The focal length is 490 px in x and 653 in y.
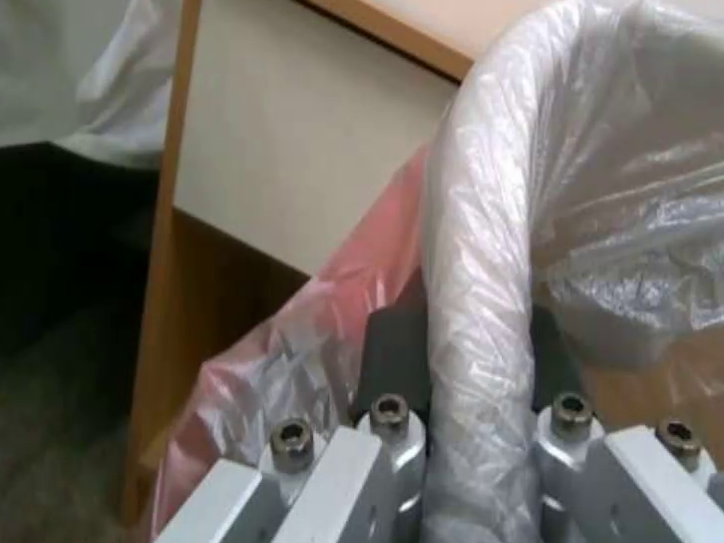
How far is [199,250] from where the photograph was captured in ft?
1.483

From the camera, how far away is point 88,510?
0.487 meters

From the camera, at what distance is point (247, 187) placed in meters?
0.386

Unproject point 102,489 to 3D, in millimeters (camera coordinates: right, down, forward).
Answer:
(-258, 164, 504)

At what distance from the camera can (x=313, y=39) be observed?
0.346 m

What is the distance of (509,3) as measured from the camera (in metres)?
0.608

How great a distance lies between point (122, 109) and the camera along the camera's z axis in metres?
0.425

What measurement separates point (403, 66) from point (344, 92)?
0.146 feet

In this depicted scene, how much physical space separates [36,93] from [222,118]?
12.7cm

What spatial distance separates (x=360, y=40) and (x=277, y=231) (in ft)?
0.412

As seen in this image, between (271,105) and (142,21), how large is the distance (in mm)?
145

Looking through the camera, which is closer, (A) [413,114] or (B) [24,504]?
(A) [413,114]

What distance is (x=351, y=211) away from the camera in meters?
0.373

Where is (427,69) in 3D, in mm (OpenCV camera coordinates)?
(45, -103, 332)

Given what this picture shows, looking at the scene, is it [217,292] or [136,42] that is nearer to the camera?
[136,42]

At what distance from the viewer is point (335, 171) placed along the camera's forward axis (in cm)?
36.7

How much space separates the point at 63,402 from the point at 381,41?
46.0 centimetres

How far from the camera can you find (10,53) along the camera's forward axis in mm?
247

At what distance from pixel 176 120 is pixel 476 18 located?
40.3cm

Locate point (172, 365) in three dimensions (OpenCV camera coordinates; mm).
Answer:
(-180, 68, 482)
